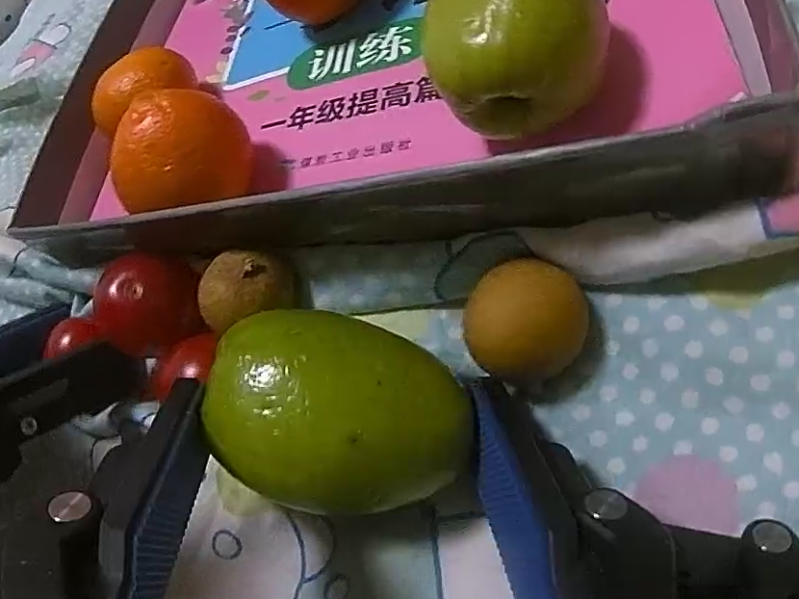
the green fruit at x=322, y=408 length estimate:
52 mm
